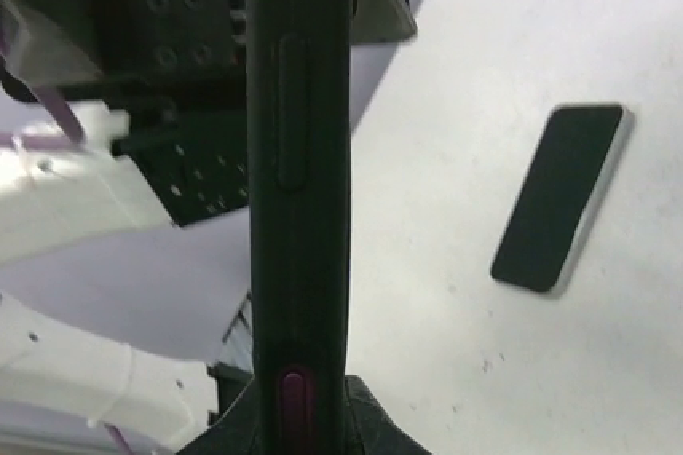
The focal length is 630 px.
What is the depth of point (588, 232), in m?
0.44
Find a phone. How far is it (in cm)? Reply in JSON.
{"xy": [583, 141], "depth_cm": 45.6}
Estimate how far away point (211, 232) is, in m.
0.80
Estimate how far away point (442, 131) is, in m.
0.61
